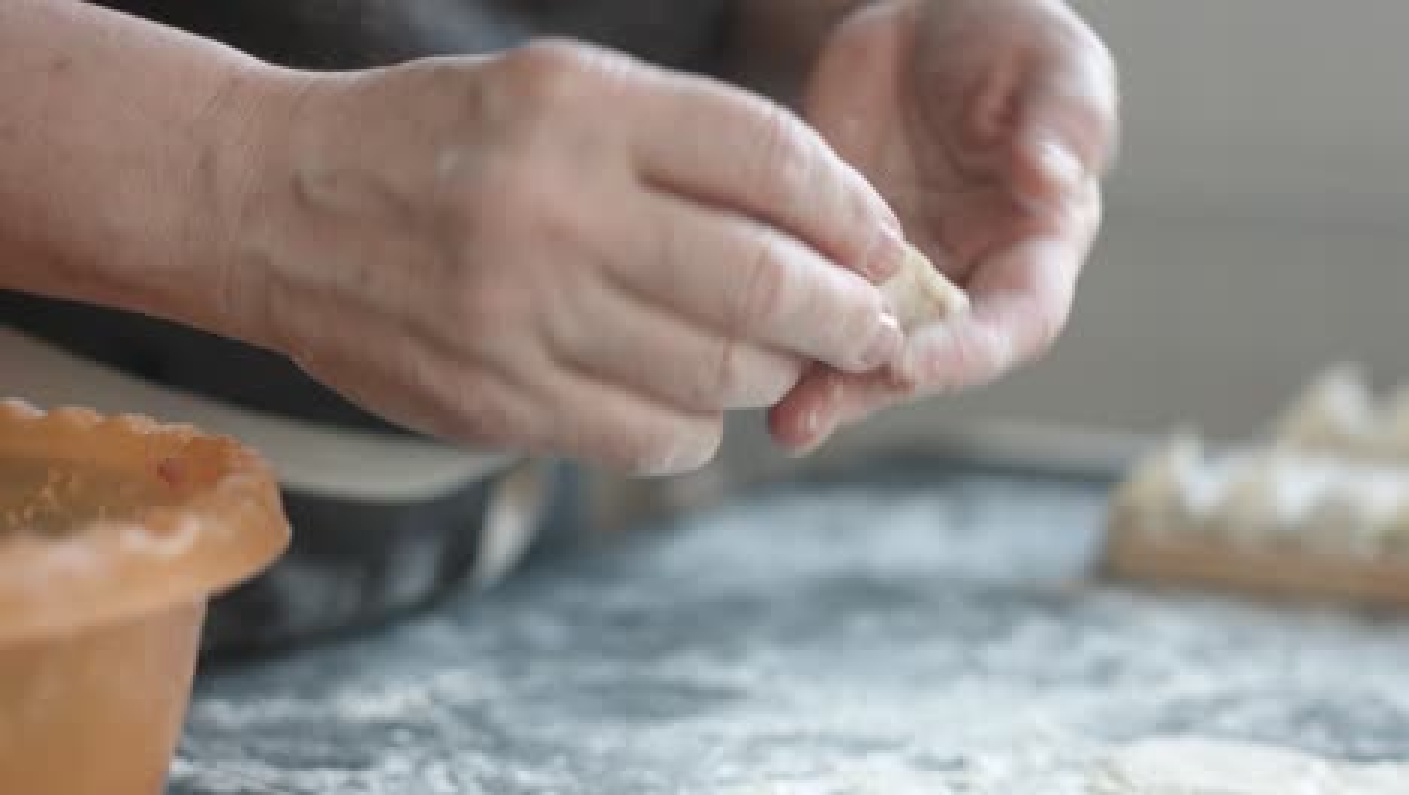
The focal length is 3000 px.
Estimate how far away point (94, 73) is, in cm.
64.8
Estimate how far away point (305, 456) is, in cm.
87.4
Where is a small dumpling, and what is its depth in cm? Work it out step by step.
Pixel: (922, 293)
Opposite edges: (892, 278), (958, 314)
Size in the image = √((958 - 892)² + (314 - 278)²) = 75 px
Actual size ≈ 1.8 cm
Depth = focal length · actual size / size in the image = 3000 · 1.8 / 75 = 72.0 cm
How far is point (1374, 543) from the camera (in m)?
1.014
